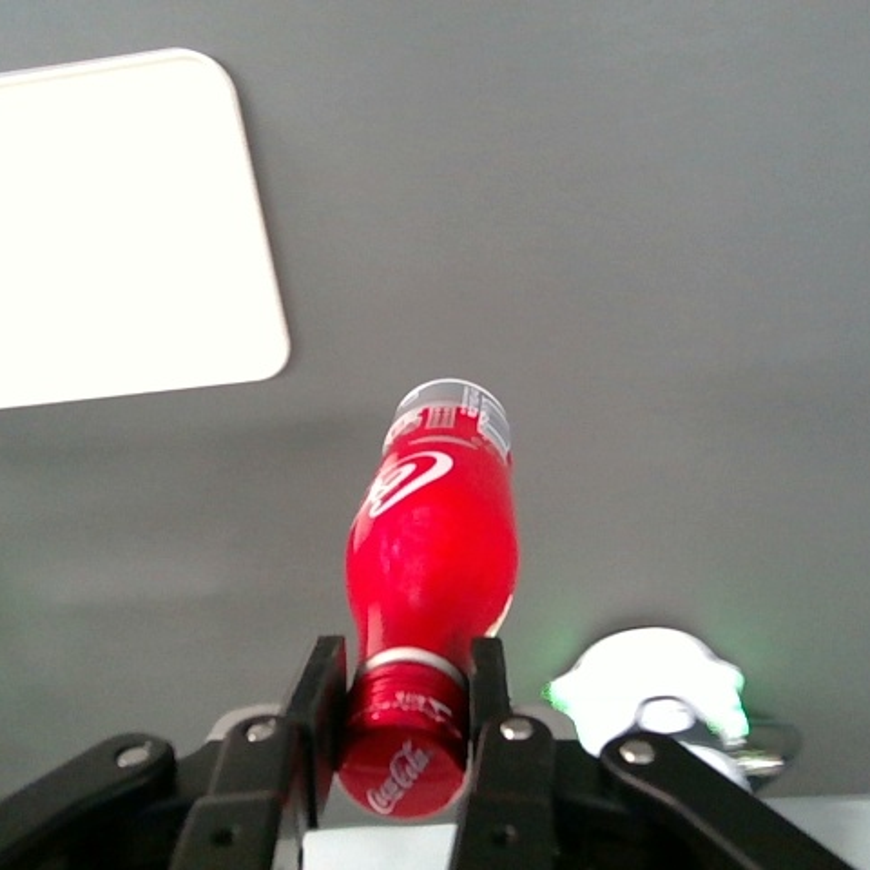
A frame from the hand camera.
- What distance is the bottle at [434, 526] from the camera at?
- The bottle at [434, 526] sits about 0.165 metres away.
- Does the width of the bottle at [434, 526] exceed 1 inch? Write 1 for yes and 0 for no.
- 1
